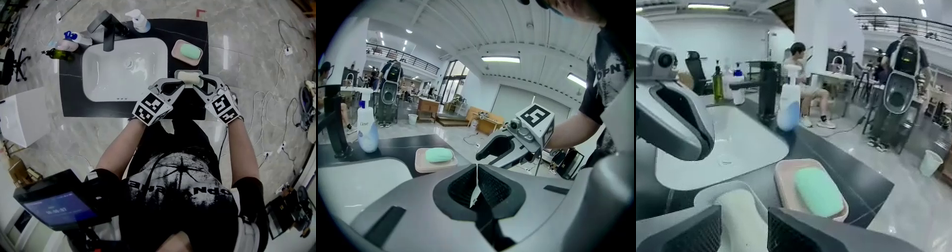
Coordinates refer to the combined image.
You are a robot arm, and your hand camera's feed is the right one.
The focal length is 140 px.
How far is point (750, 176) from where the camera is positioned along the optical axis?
9.23 inches

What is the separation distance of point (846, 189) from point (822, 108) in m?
2.463

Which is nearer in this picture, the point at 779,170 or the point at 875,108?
the point at 779,170

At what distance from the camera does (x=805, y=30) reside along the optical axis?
3239 mm

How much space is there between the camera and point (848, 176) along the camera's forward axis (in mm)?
285

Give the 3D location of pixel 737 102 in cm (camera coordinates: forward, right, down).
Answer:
(56.9, -22.9, -10.2)

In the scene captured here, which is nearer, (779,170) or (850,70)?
(779,170)

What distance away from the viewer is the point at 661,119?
8.6 cm

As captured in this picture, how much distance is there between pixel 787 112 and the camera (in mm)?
374

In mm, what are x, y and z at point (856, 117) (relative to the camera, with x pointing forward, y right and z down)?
(2847, 1201, -176)

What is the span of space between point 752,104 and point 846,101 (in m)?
2.645

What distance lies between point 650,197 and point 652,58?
0.208 m

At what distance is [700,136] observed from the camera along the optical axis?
114mm

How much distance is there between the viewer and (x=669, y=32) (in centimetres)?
317.4

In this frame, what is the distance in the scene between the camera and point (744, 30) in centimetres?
490.4

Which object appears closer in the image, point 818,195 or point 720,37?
point 818,195

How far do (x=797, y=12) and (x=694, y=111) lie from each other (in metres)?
4.204
